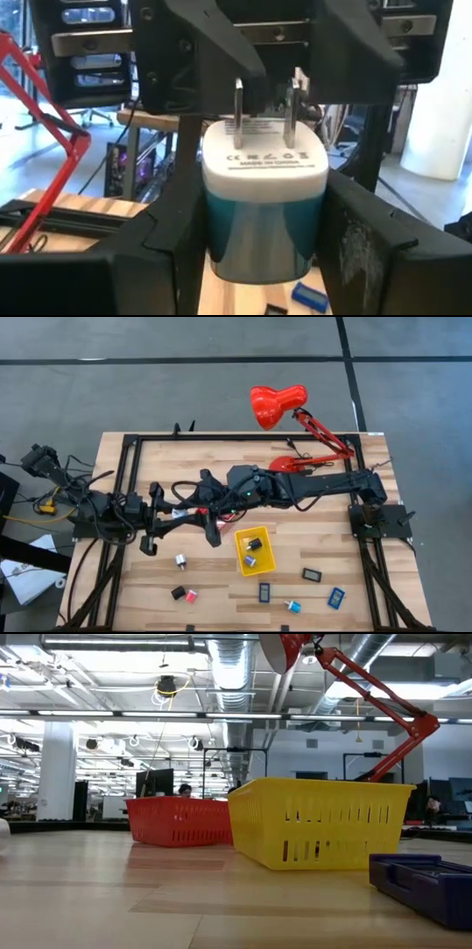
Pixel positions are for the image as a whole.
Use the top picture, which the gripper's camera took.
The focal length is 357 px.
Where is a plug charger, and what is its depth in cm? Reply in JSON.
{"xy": [264, 183], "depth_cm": 8.2}
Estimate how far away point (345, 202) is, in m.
0.078
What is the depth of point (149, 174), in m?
2.896
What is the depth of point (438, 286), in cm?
4.8
